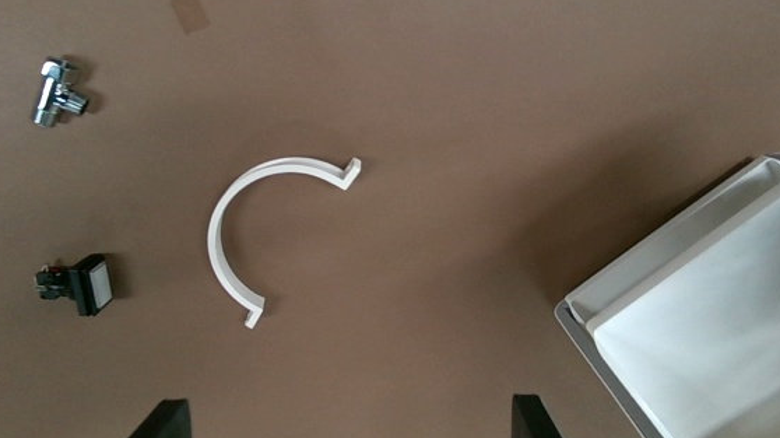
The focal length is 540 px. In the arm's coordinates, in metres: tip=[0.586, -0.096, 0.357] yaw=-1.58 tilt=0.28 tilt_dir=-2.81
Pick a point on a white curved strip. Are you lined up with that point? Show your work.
White curved strip: pixel (295, 164)
Spot straight below the gripper: (338, 135)
Offset right in the image ~ -0.041 m
Offset up in the image ~ -0.023 m
Image right, in the arm's axes = (cos(yaw), sin(yaw)) = (cos(-1.58), sin(-1.58)) = (-0.009, -1.000)
Image up, in the arm's axes = (-sin(yaw), cos(yaw)) = (1.000, -0.009)
Move = offset right * image right + offset up * image up = -0.041 * (-0.009, -1.000) + (-0.023) * (1.000, -0.009) = (-0.023, 0.041) m
Goal = tip + move = (0.586, -0.096) + (-0.023, 0.041) = (0.563, -0.055) m
Distance to move = sqrt((-0.023)**2 + 0.041**2) = 0.047 m
Lined up (within 0.02 m)? 0.047 >= 0.02, so no
